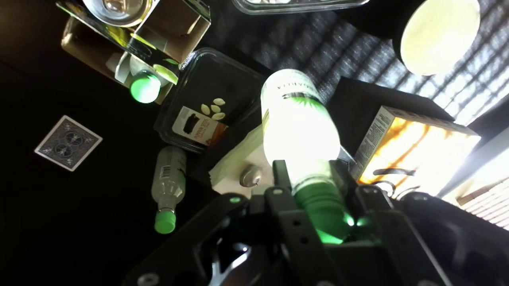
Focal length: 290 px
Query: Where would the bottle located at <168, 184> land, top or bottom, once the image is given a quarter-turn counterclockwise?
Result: Bottom
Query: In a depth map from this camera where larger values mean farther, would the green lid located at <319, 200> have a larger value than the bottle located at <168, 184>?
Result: No
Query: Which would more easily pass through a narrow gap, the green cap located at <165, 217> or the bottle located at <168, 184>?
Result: The green cap
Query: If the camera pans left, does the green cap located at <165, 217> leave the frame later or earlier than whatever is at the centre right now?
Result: Later
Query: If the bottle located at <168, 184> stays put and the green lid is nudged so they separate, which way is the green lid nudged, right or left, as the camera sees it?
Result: Right
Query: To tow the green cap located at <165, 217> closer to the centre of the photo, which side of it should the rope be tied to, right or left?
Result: Right
